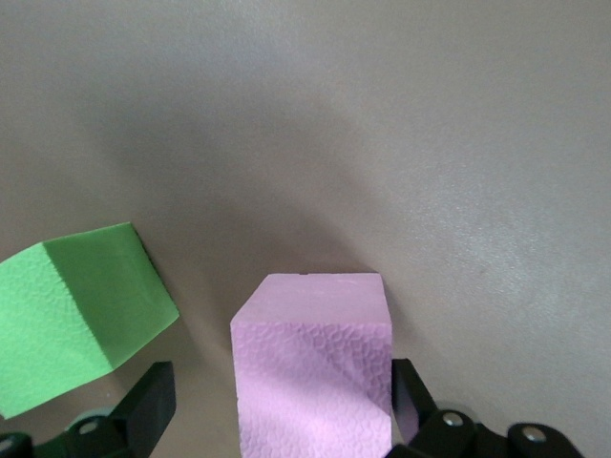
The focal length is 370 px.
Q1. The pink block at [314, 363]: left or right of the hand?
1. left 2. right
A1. 2

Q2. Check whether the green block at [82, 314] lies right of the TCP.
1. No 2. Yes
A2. 1

